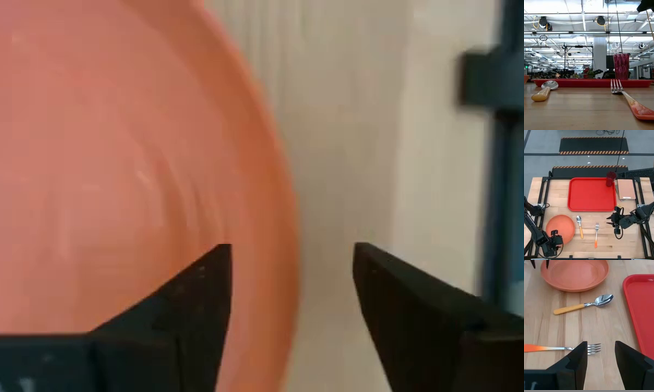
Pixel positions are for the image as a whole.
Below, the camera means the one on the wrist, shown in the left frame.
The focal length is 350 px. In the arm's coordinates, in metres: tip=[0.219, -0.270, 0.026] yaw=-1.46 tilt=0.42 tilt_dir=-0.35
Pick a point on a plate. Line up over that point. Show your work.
Plate: pixel (71, 164)
Where the gripper would land: (264, 246)
Gap right in the image ≈ -0.078 m
Gap up in the image ≈ 0.034 m
Image right, in the arm's axes = (cos(yaw), sin(yaw)) = (cos(-1.46), sin(-1.46)) = (0.111, -0.994)
Image up, in the arm's axes = (-sin(yaw), cos(yaw)) = (0.994, 0.111)
Move = gap right × image right + gap up × image up = -0.078 × (0.111, -0.994) + 0.034 × (0.994, 0.111) = (0.025, 0.081) m
New position = tip + move = (0.219, -0.270) + (0.025, 0.081) = (0.244, -0.189) m
Length of the move = √(0.025² + 0.081²) = 0.085 m
Lined up before moving (within 0.02 m)? 0.085 ≥ 0.02, so no
